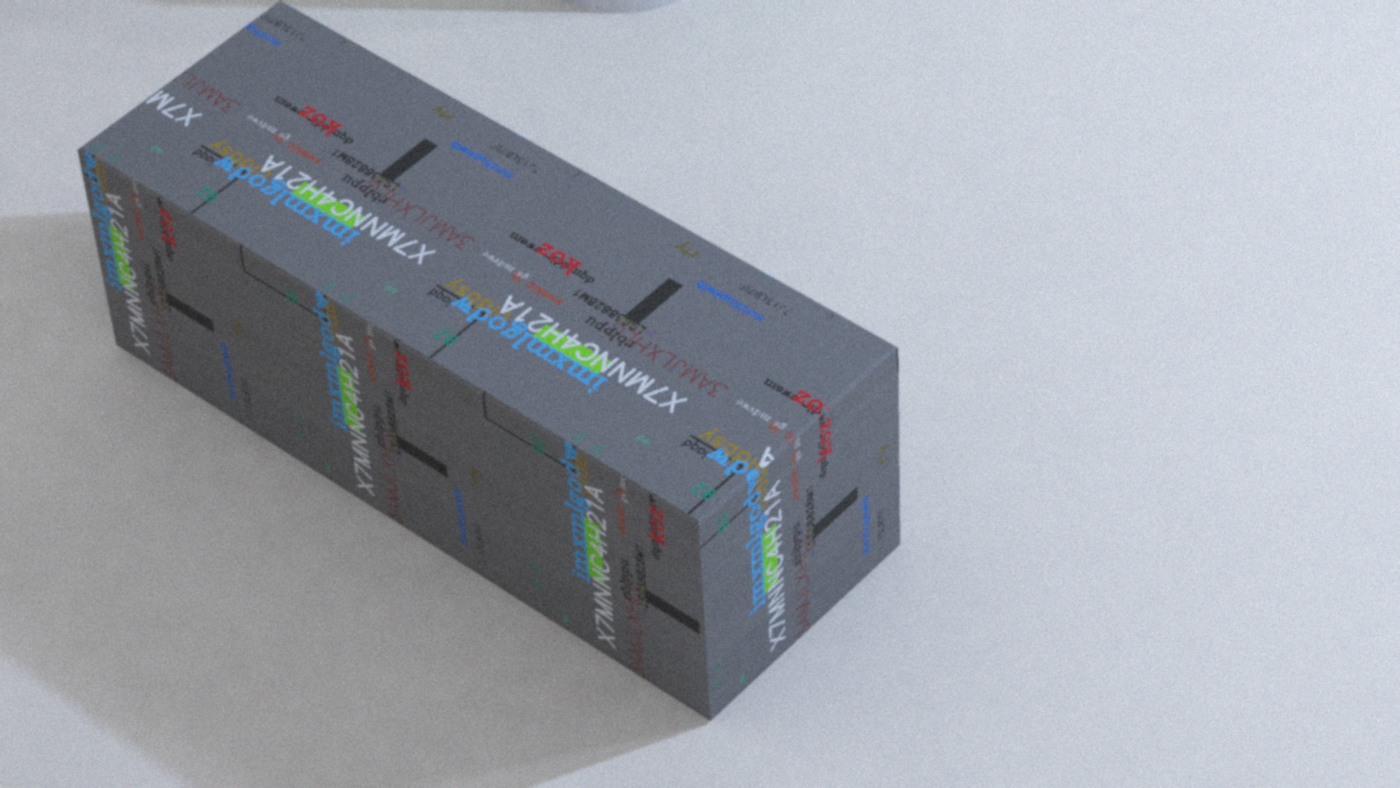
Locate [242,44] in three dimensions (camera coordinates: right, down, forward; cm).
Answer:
(-11.9, -9.1, 108.5)

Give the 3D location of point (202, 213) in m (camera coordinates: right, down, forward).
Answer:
(-0.124, -0.045, 1.041)

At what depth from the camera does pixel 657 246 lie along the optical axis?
1026mm

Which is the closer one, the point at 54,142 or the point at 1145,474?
the point at 1145,474

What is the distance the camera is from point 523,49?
46.82 inches

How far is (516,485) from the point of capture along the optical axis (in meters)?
1.009

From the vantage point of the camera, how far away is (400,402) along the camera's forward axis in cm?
102.4

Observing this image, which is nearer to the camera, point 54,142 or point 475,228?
point 475,228

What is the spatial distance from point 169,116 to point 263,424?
3.28 inches

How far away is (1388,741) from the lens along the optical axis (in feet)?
3.282

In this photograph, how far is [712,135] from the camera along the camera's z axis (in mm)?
1161

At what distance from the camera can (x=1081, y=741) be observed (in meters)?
1.004

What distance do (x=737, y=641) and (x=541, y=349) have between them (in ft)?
0.278

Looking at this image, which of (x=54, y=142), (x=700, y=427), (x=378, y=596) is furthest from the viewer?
(x=54, y=142)

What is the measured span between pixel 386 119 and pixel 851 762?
0.206m

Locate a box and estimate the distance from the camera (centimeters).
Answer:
(501,353), 100.2 centimeters

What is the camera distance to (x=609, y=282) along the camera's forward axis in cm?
101.8

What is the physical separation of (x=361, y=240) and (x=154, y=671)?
4.66 inches
